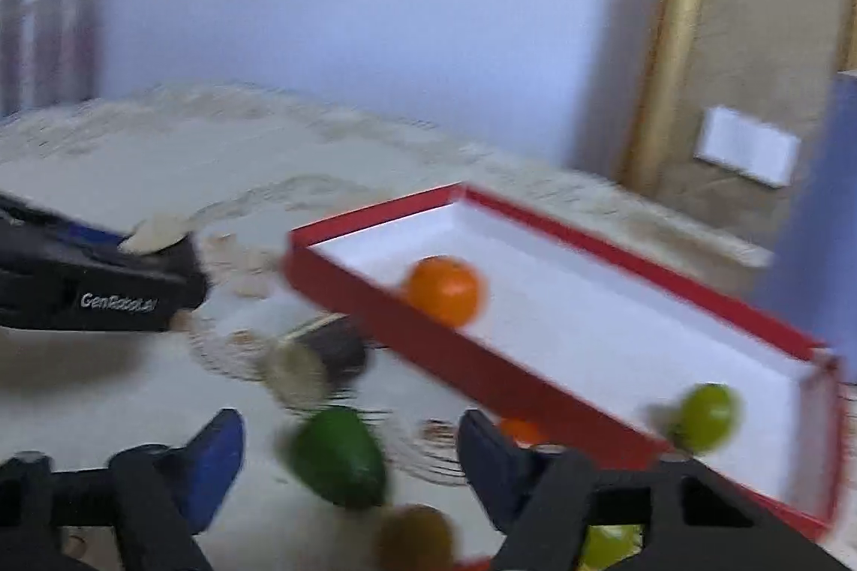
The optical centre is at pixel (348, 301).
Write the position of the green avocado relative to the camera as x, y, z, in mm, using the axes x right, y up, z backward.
(-5, -58, -189)

